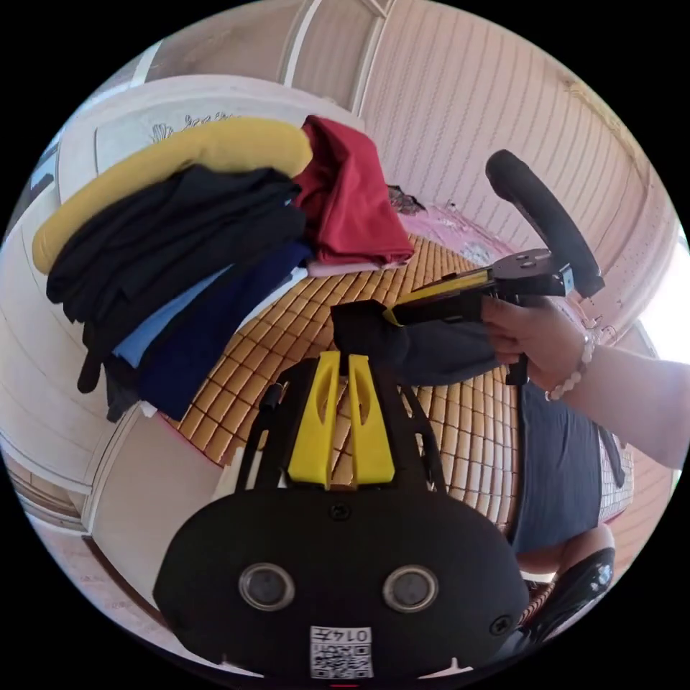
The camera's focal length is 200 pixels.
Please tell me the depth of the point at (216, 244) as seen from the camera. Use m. 0.146 m
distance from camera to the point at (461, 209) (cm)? 120.7 cm
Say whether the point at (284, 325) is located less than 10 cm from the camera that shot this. no
